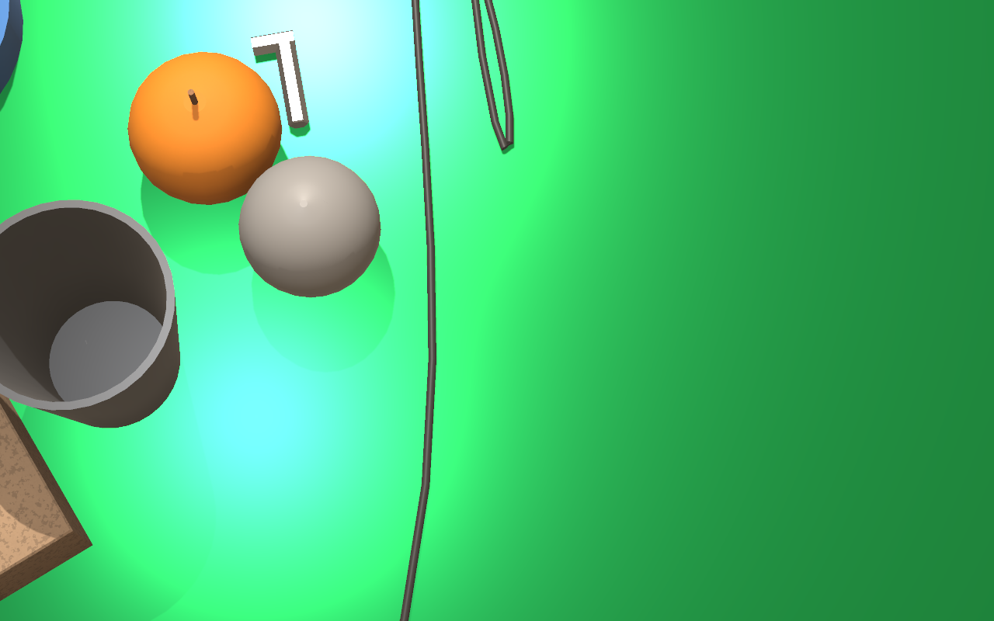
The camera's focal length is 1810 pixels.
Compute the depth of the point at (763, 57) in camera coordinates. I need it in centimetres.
77.8 cm
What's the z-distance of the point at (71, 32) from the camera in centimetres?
77.8 cm
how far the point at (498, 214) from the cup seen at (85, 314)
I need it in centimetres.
17.5 cm
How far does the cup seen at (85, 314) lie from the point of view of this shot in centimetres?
74.0 cm
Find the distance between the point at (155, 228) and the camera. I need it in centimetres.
75.5 cm
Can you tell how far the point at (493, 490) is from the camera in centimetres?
72.6 cm
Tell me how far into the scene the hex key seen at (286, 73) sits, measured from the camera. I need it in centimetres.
76.6 cm
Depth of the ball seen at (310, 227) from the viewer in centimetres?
69.7 cm
